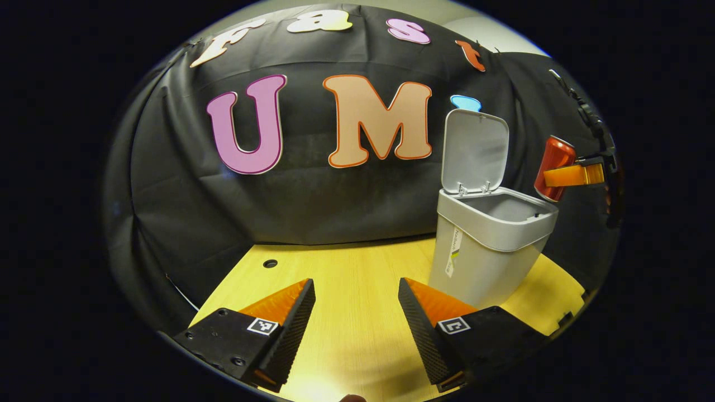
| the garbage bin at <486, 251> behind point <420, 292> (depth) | 7.4 cm |
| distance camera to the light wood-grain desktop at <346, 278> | 46.0 cm |
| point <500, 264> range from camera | 16.8 cm |
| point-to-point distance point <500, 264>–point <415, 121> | 47.6 cm |
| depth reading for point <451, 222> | 26.8 cm |
